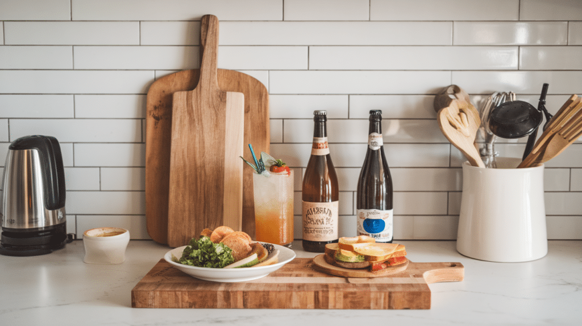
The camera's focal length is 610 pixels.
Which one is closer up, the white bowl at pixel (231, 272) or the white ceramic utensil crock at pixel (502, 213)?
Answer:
white bowl
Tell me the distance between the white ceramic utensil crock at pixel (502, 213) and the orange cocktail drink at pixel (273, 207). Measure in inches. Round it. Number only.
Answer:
16
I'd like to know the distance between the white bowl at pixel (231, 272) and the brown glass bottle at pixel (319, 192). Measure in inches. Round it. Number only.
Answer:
11
